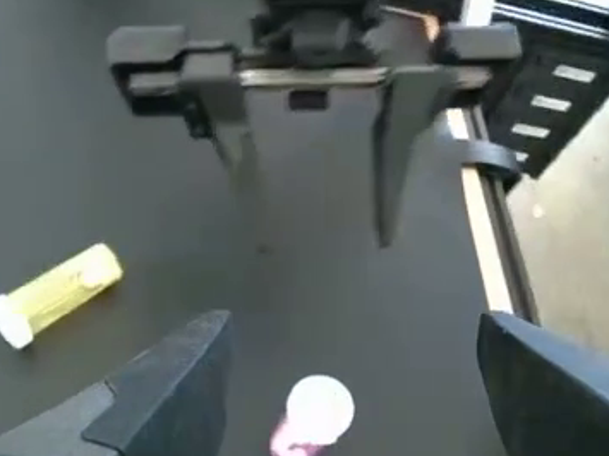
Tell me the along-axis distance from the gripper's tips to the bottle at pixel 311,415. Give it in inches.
3.6 inches
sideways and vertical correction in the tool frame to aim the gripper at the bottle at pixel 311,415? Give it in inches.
0.2 inches left; 3.5 inches down
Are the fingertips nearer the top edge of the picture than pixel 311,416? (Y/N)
Y
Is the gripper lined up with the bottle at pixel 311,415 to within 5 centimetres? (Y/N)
N
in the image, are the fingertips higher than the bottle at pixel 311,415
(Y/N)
Y
